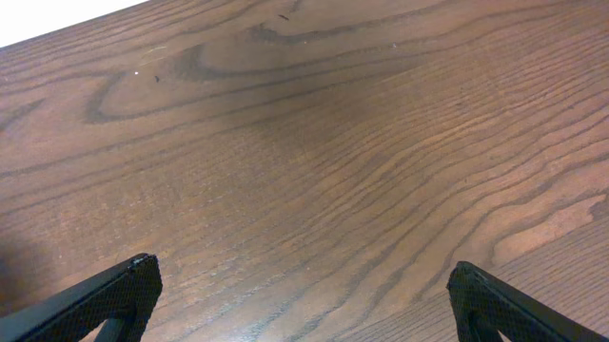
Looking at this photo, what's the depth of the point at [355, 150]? approx. 0.275 m
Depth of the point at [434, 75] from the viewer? approx. 0.292 m
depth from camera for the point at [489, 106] approx. 0.288 m
